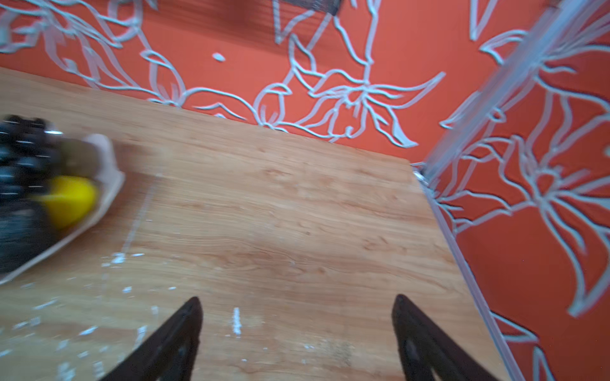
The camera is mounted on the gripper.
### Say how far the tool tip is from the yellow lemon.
32.7 centimetres

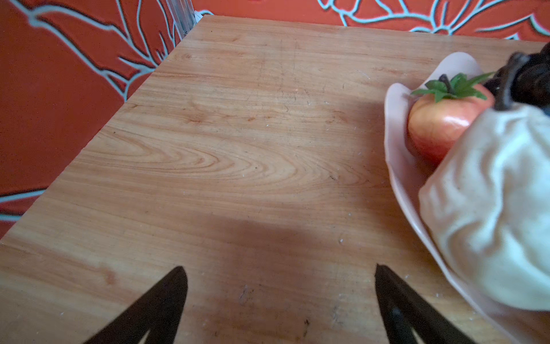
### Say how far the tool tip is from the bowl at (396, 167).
10.3 centimetres

